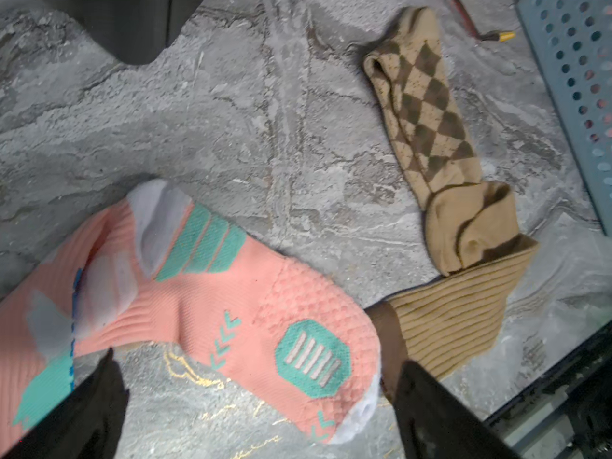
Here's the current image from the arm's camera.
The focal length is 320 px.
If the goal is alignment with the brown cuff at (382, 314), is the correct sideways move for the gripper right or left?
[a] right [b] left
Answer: [a]
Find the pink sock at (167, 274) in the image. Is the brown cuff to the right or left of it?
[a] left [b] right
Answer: [b]
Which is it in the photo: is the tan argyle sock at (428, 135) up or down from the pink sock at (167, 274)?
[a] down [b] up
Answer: [b]
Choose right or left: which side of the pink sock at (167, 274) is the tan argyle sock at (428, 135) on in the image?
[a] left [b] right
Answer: [b]
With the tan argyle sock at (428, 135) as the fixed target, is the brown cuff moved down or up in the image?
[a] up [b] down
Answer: [a]
